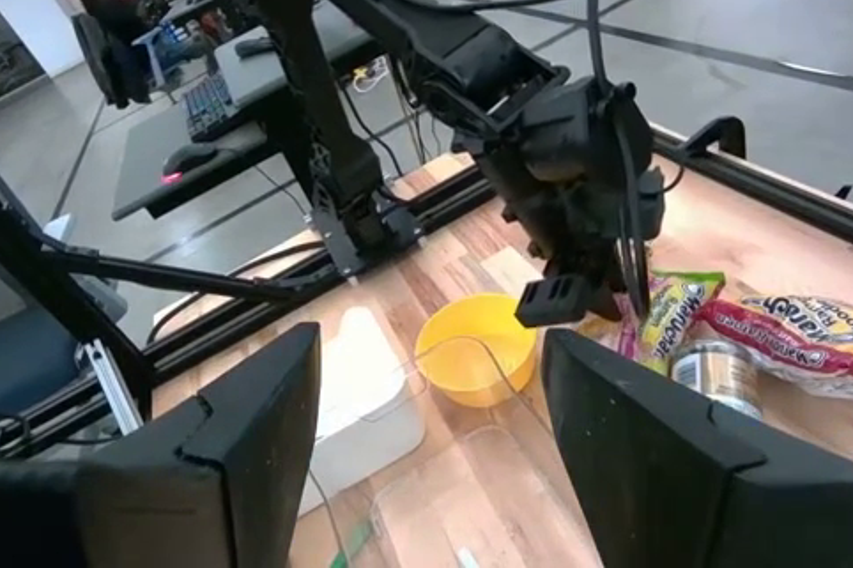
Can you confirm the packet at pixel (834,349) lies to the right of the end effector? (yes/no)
Yes.

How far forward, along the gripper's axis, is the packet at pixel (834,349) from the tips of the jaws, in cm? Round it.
24 cm.

